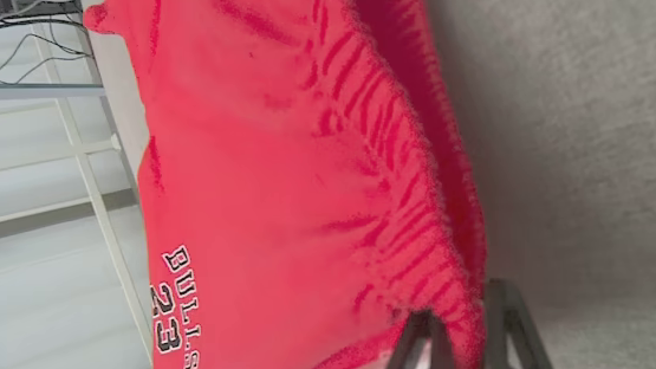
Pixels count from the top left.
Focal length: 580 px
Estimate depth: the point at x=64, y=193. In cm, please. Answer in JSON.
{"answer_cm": 238.9}
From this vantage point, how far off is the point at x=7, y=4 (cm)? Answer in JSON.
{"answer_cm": 151.4}
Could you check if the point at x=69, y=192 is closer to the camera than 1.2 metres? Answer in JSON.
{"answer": false}
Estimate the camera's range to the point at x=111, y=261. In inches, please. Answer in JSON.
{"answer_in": 95.4}
